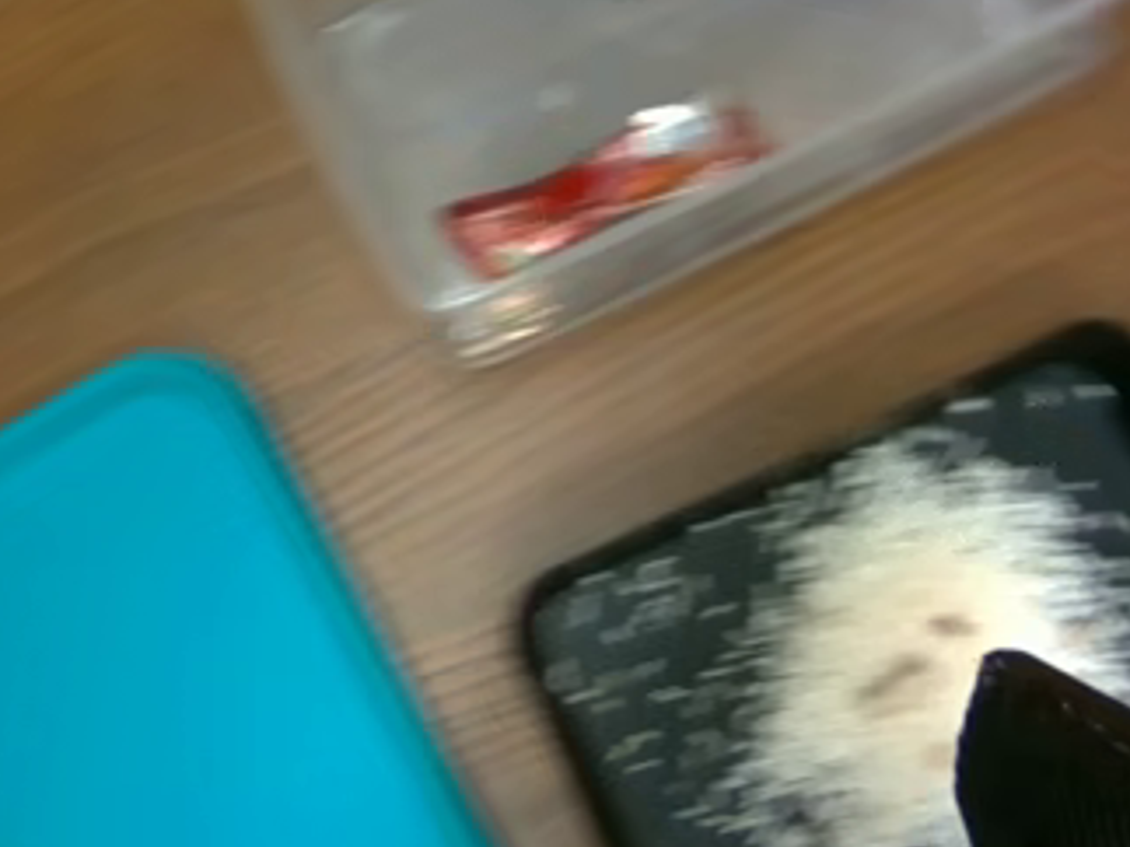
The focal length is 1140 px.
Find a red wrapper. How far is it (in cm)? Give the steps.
Pixel: (676, 145)
Opposite edges: (456, 247), (748, 113)
Size in the image = √((748 - 456)² + (247 - 113)²) = 321 px
Actual size ≈ 14.0 cm
Distance = focal length · actual size / size in the image = 1140 · 14.0 / 321 = 49.7 cm
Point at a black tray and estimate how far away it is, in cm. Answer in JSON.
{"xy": [1072, 407], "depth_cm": 45.8}
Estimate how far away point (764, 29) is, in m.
0.513
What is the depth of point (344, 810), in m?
0.452
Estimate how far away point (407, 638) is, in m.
0.469
